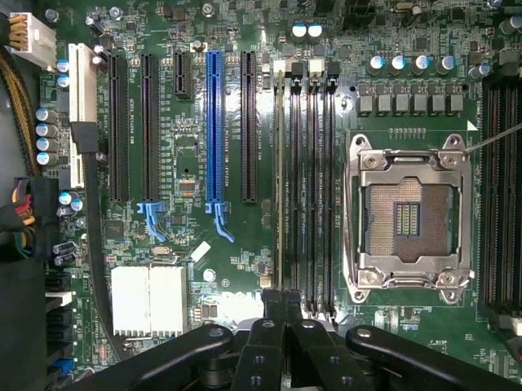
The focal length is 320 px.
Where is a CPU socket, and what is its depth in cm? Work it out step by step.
Location: (406, 215)
Endpoints: (408, 151), (408, 287)
Apparent size = 287 - 151 = 136 px
True size ≈ 8.2 cm
Depth = focal length × true size / apparent size = 320 × 8.2 / 136 = 19.3 cm
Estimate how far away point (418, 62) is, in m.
0.184
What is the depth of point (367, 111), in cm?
18.9
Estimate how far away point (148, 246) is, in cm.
20.4
